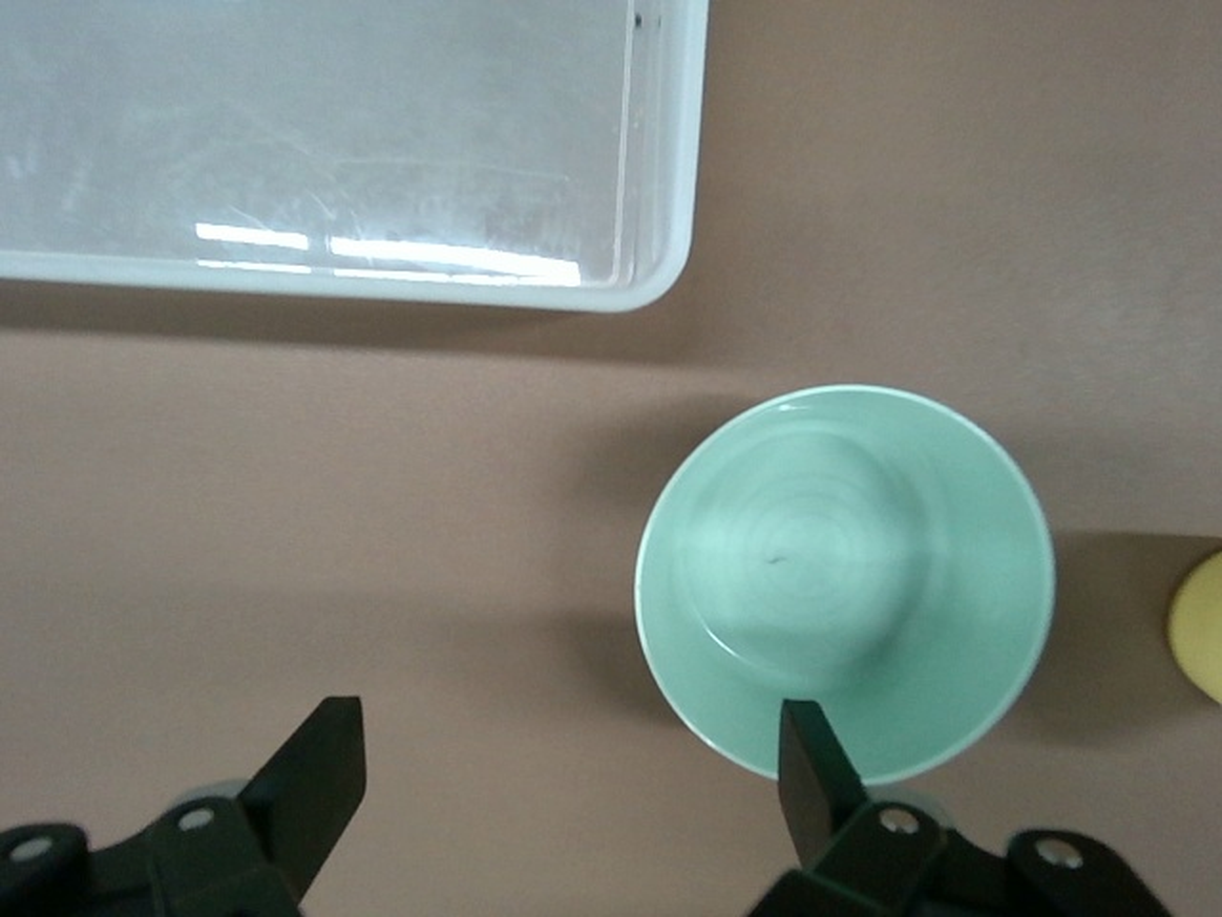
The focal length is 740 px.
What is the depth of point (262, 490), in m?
0.252
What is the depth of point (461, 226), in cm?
24.0
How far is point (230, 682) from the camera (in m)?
0.260
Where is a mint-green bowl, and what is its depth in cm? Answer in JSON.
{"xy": [846, 554], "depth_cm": 25.3}
